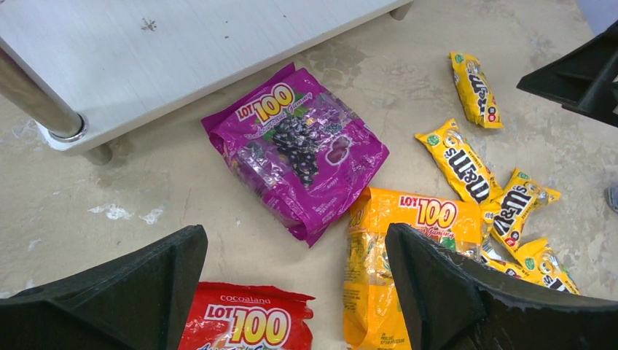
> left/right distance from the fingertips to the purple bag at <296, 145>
1.0 cm left.
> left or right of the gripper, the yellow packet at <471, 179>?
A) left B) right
B
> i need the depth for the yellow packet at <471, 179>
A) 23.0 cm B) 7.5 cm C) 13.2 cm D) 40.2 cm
D
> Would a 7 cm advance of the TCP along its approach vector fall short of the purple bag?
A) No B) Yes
B
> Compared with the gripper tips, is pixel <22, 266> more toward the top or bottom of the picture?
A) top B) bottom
B
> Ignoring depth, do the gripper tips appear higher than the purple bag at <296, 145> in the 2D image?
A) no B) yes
A
